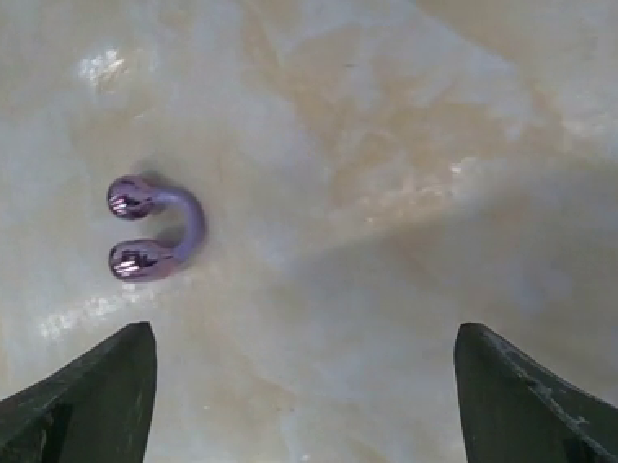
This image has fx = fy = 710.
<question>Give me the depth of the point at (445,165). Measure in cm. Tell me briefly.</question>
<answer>The depth is 15.5 cm.</answer>
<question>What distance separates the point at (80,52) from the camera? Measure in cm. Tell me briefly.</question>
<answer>Looks like 20.2 cm.</answer>
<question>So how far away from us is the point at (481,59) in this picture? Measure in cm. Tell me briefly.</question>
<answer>I'd estimate 14.7 cm.</answer>
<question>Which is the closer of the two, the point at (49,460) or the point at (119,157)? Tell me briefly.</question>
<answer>Should be the point at (49,460).</answer>
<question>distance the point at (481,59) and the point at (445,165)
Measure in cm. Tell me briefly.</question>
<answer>Just about 2.4 cm.</answer>
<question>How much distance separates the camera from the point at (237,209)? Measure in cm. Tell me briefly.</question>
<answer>I'd say 18.5 cm.</answer>
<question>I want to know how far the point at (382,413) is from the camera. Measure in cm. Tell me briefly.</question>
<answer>17.5 cm.</answer>
